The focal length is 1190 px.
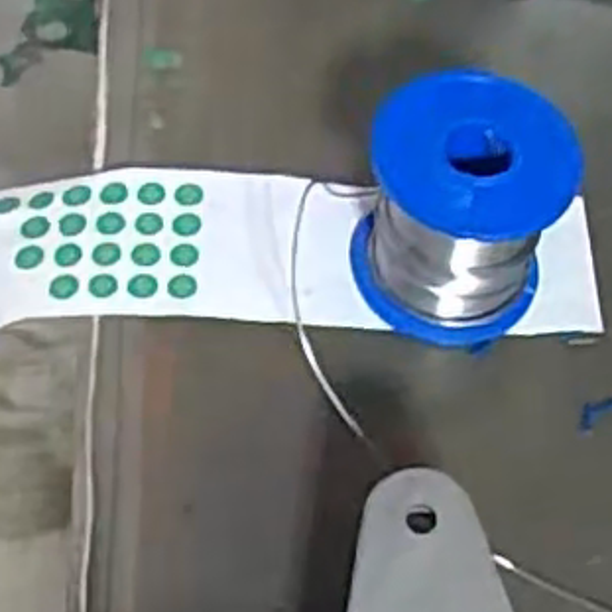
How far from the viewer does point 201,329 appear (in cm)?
39.4

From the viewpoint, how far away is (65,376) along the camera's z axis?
130.2 centimetres

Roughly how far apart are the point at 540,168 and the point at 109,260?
147mm

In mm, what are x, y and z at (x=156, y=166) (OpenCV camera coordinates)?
(-52, -49, 428)

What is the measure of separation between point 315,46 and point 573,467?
199 millimetres

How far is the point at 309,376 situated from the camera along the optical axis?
1.226 ft

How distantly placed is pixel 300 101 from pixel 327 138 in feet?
0.072

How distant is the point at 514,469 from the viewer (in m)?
0.371

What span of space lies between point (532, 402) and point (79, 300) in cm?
15.2

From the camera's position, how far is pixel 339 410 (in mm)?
359

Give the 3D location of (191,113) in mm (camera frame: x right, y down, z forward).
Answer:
(-42, -71, 447)

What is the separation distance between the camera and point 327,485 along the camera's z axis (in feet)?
1.162

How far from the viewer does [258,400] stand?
375 mm

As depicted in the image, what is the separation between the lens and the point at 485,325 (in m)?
0.402

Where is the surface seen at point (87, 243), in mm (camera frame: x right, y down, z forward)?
(-73, -21, 409)

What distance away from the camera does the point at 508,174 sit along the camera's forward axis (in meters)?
0.363
